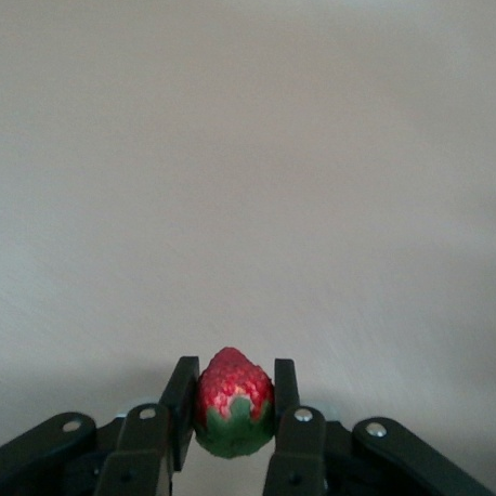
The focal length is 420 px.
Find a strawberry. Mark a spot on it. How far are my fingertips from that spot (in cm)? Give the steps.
Where the fingertips would meet: pixel (235, 399), depth: about 16.4 cm
Strawberry: pixel (233, 412), depth: about 13.1 cm
Forward = object depth - fingertip depth = 13.1 - 16.4 = -3.3 cm
Right of the fingertips: about 0.1 cm
Down from the fingertips: about -0.9 cm
Distance = sqrt(forward^2 + right^2 + down^2) = sqrt((-3.3)^2 + 0.1^2 + (-0.9)^2) = 3.4 cm
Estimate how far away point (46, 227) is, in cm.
23.8
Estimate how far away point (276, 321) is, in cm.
23.7
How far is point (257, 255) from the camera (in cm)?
24.8
